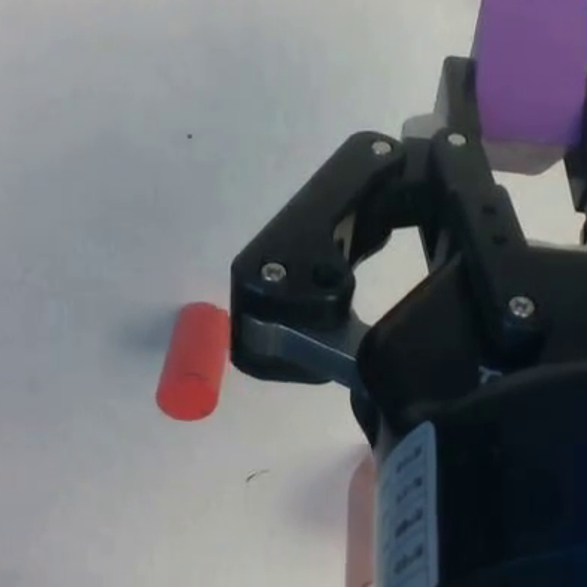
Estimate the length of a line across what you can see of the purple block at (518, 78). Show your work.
Physical size ≈ 2.5 cm
Edge pixels: (476, 74), (584, 86)
Apparent size = √((584 − 476)² + (86 − 74)²) = 109 px
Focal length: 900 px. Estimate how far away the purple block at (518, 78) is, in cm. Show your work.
Depth = focal length × physical size / apparent size = 900 × 2.5 / 109 = 20.6 cm
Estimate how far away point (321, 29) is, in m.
0.394
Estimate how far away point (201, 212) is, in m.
0.442
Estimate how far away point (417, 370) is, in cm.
13.4
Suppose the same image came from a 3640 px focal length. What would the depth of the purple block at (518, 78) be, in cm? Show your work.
Depth = focal length × physical size / apparent size = 3640 × 2.5 / 109 = 83.5 cm
